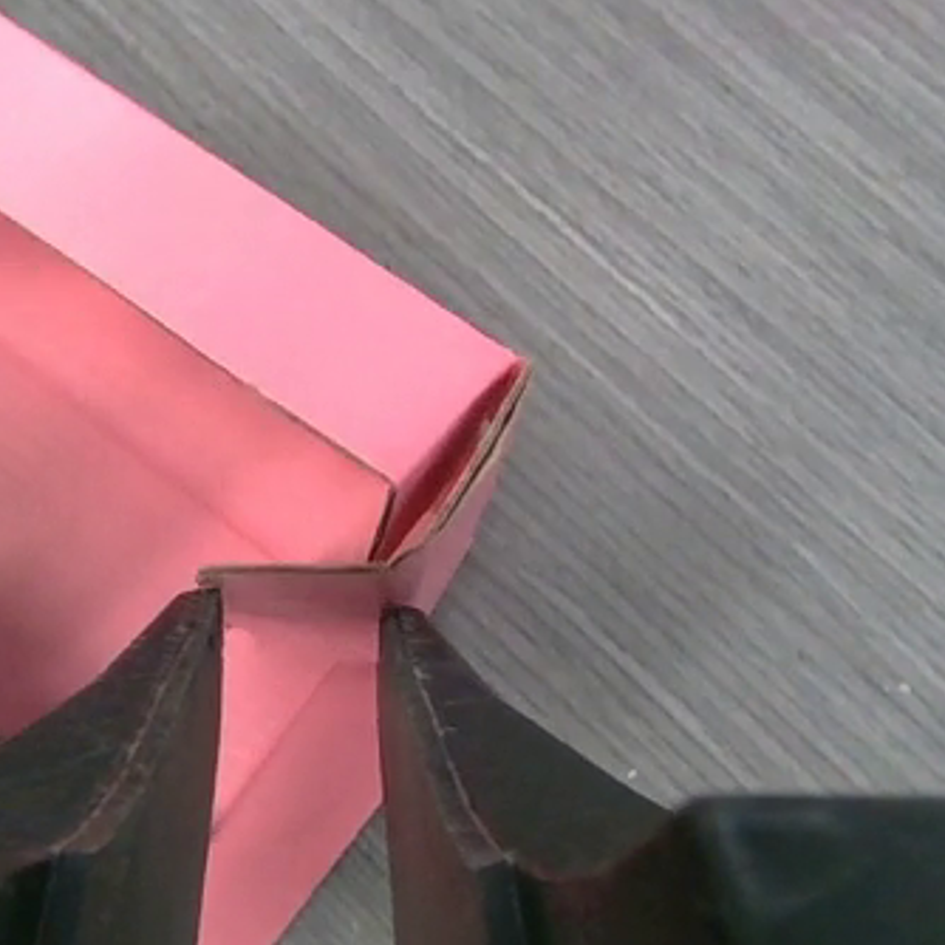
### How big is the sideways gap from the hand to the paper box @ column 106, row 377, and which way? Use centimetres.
left by 4

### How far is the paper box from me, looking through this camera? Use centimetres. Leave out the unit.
21

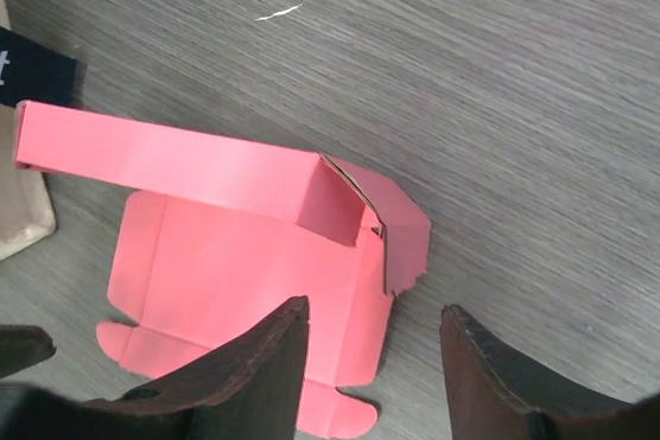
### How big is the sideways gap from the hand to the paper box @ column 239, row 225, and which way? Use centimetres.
left by 7

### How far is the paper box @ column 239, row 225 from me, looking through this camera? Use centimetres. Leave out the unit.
24

